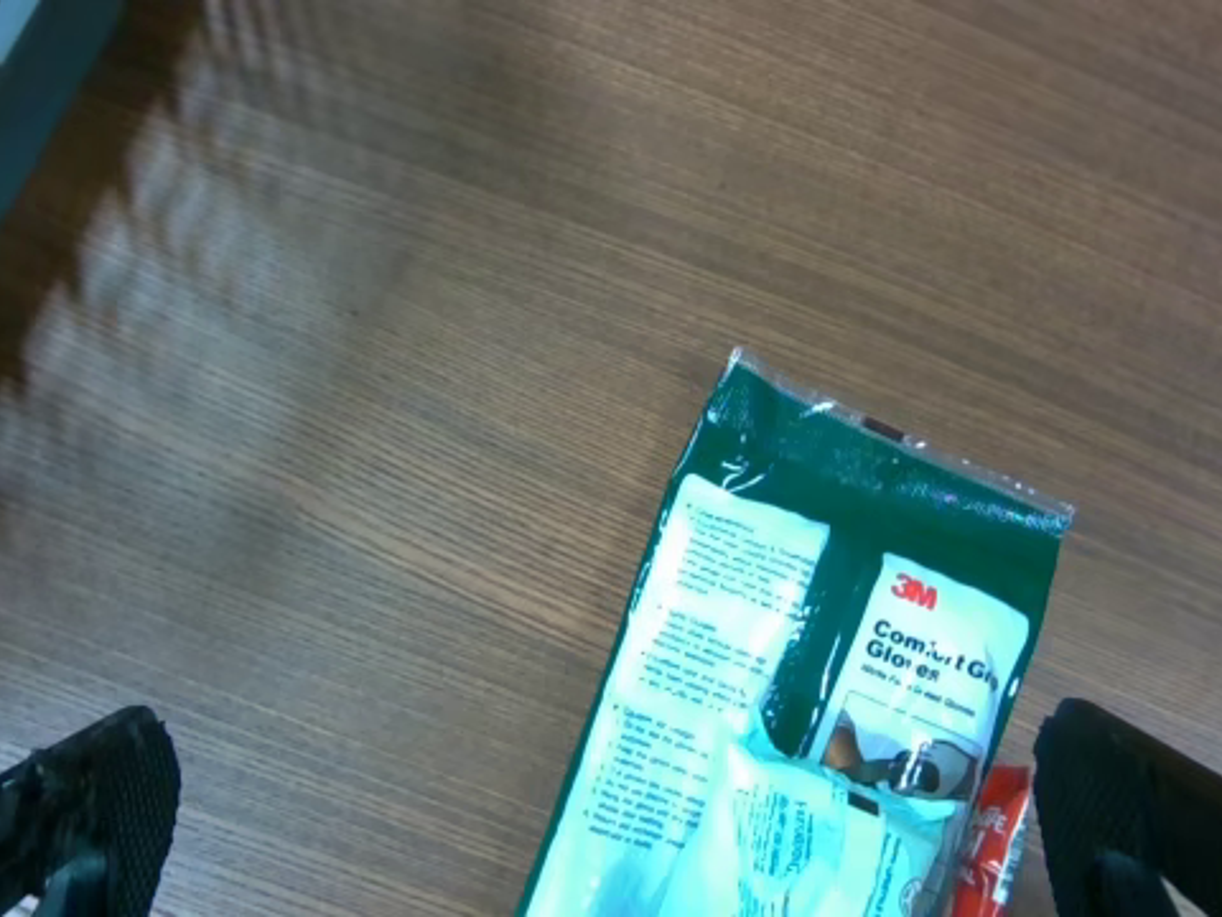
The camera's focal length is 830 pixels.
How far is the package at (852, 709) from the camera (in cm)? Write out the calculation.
True span ≈ 12.7 cm
Endpoints: (621, 628), (988, 758)
Span in the image = √((988 - 621)² + (758 - 628)²) = 389 px
Depth = focal length · true span / span in the image = 830 · 12.7 / 389 = 27.1 cm
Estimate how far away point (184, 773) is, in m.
0.092
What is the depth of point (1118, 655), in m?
0.290
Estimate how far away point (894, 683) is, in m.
0.267
